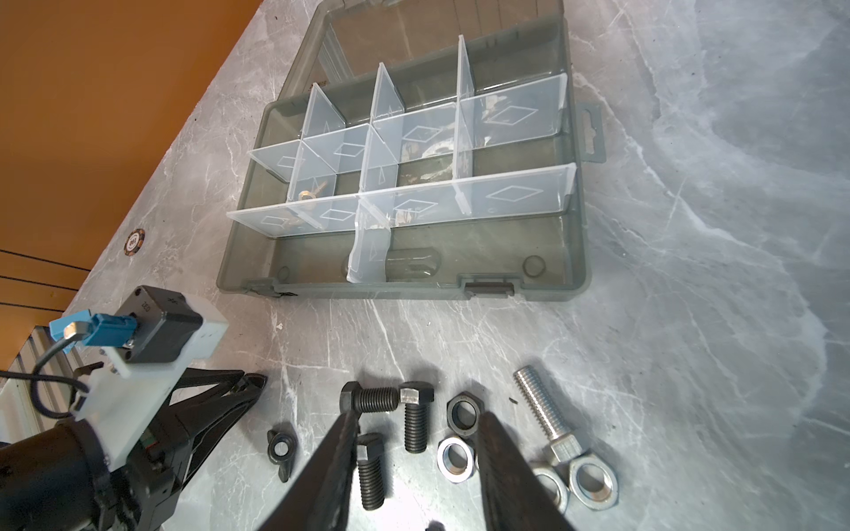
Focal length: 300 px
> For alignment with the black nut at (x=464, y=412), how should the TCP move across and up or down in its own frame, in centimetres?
Shift 3.6 centimetres right and 9.5 centimetres down.
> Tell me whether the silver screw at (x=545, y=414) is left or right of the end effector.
I'm going with right.
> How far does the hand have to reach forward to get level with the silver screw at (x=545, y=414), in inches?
Close to 2.2 inches.
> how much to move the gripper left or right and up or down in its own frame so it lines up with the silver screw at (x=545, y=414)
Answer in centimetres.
You'd move 7.9 centimetres right and 7.0 centimetres down.
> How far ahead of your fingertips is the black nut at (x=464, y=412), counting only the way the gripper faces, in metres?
Around 0.077 metres forward.
